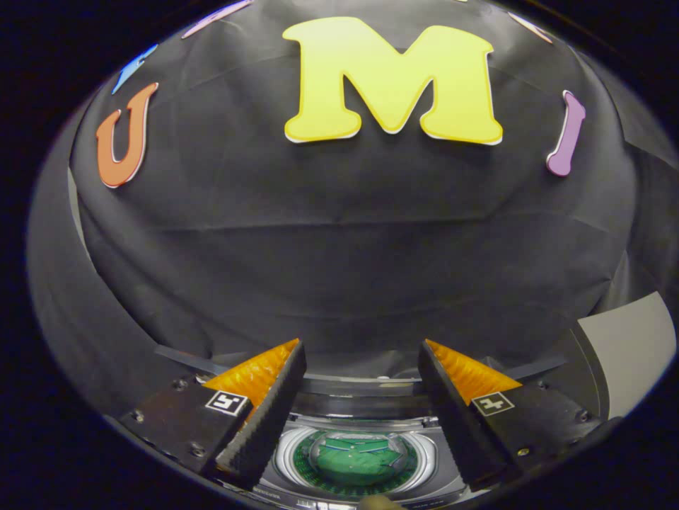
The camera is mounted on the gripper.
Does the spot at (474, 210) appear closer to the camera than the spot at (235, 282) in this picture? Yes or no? yes
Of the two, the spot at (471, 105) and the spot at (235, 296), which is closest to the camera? the spot at (471, 105)
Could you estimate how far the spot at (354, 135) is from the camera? 31.8 cm
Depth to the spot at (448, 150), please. 32.1 cm
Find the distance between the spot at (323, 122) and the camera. 30.1 cm
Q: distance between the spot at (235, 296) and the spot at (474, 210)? 63.5 cm
